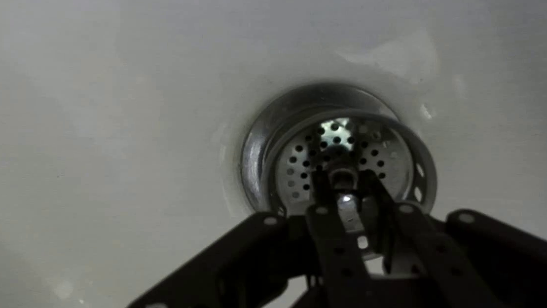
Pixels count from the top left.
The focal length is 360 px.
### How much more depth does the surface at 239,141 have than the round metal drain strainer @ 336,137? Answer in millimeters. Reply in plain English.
The extra depth of the surface at 239,141 over the round metal drain strainer @ 336,137 is 55 millimeters.

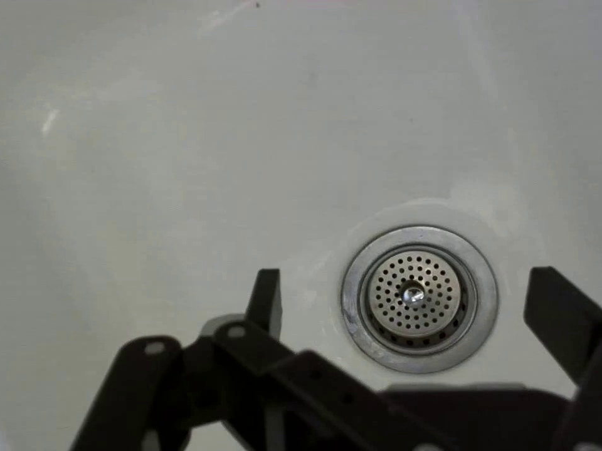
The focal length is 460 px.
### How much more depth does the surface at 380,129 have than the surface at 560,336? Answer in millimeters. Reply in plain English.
The extra depth of the surface at 380,129 over the surface at 560,336 is 180 millimeters.

